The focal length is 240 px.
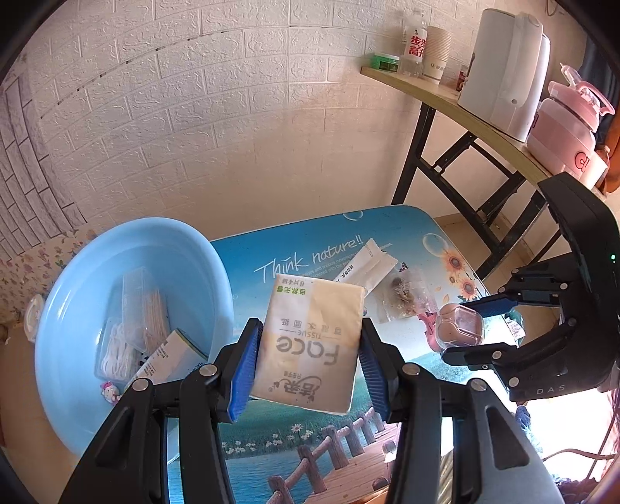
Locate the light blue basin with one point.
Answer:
(58, 349)

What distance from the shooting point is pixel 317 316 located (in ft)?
0.354

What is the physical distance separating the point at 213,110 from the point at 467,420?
63.7cm

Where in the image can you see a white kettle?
(504, 74)

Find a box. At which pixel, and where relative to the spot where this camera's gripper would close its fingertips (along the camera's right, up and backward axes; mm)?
(167, 361), offset (-127, -53, -42)

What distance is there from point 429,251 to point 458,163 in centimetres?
77.7

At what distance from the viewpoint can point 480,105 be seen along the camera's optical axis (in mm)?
233

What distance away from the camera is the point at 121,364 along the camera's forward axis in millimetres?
185

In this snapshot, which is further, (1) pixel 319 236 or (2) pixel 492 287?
(2) pixel 492 287

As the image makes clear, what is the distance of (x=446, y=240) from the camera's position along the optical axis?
0.348 m

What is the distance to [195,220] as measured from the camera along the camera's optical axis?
2.247 feet

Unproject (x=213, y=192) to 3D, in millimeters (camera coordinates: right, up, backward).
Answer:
(-281, 205, -633)

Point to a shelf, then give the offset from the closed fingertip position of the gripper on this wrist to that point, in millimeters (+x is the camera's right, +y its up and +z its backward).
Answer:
(465,113), offset (240, 265, -124)

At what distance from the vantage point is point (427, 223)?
0.370 metres

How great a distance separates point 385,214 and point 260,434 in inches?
14.02

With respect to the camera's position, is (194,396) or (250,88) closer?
(194,396)

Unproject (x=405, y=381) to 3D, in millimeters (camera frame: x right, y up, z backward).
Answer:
(33, -41, -71)

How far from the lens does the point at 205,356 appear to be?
0.191m

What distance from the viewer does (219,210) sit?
693 millimetres

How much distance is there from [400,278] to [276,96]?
1.652ft

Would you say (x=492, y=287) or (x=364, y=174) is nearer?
(x=364, y=174)

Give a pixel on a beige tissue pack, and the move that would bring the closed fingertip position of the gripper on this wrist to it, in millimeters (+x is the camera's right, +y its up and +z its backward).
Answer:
(312, 343), offset (1, -1, 29)

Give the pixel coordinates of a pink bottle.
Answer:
(566,128)
